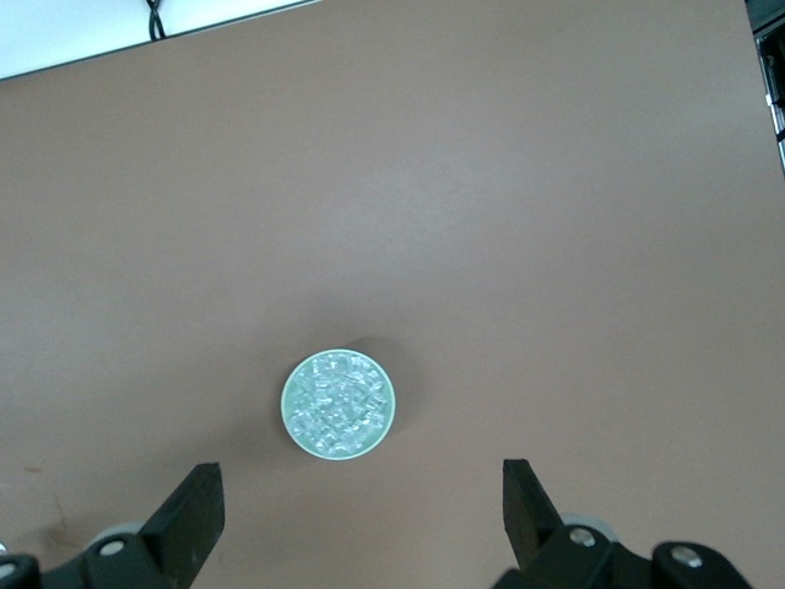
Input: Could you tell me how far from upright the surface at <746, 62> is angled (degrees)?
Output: 90 deg.
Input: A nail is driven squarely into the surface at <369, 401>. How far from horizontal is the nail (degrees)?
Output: 78 deg.
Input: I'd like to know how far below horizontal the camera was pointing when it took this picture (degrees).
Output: 84 deg.
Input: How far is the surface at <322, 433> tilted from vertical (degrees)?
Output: 72 deg.
